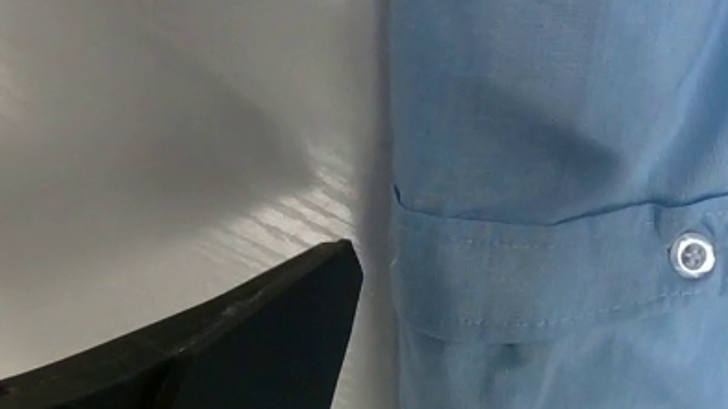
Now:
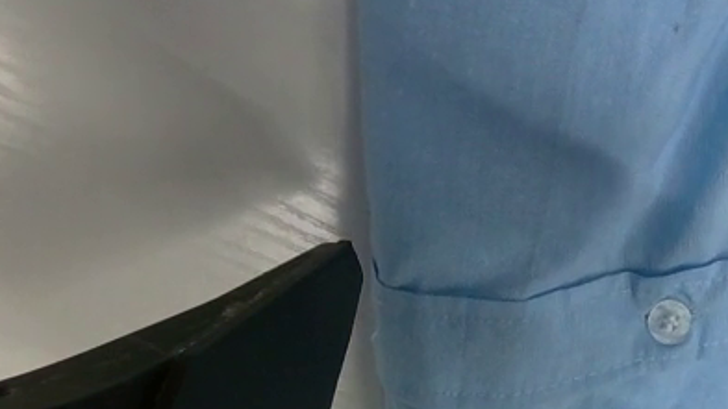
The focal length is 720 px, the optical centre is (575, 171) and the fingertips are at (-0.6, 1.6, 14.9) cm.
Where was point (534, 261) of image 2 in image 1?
[561, 185]
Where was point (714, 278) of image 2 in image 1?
out of view
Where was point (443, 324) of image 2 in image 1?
[467, 249]
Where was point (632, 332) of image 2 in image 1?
[655, 266]
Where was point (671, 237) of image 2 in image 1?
[694, 166]
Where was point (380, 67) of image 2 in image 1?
out of view
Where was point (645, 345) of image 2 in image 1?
[669, 279]
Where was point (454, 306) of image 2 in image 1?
[479, 230]
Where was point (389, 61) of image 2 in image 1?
out of view
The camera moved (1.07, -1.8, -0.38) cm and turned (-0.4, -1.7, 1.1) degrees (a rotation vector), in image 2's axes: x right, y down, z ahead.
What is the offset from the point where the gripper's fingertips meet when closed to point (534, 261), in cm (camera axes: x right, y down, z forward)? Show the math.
In image 1: (561, 185)
Lens distortion: small
Corrected for the turn = (561, 185) rotated by (0.4, 1.7, -1.1) degrees = (583, 180)
Shift in y = 180 - 261 = -81 px
Pixels from centre = 180 - 171 = 9 px
Depth = (focal length · move down - pixels from centre · move ahead) / shift = (720 · (-1.8) - 9 · (-0.38)) / (-81) = (-1296 - (-3.42)) / (-81) = -1292.58 / (-81) = 16.0 cm
Right of the camera = (x - centre x) · depth / focal length = (534 - 575) · 16.0 / 720 = -0.9 cm
Down from the camera = (y - centre y) · depth / focal length = (261 - 171) · 16.0 / 720 = 2.0 cm
Offset = (right, down, depth) - fingertips = (-0.9, 2.0, 16.0) - (-0.6, 1.6, 14.9) = (-0.3, 0.4, 1.1) cm
Between the fingers? maybe
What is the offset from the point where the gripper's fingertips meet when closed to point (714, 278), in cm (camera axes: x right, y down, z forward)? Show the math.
In image 1: out of view, so can't triangulate
Depth ≈ 17.7 cm
Right of the camera = (x - centre x) · depth / focal length = (714 - 575) · 17.7 / 720 = 3.4 cm
Down from the camera = (y - centre y) · depth / focal length = (278 - 171) · 17.7 / 720 = 2.6 cm
Offset = (right, down, depth) - fingertips = (3.4, 2.6, 17.7) - (-0.6, 1.6, 14.9) = (4.0, 1.0, 2.8) cm
Between the fingers? no
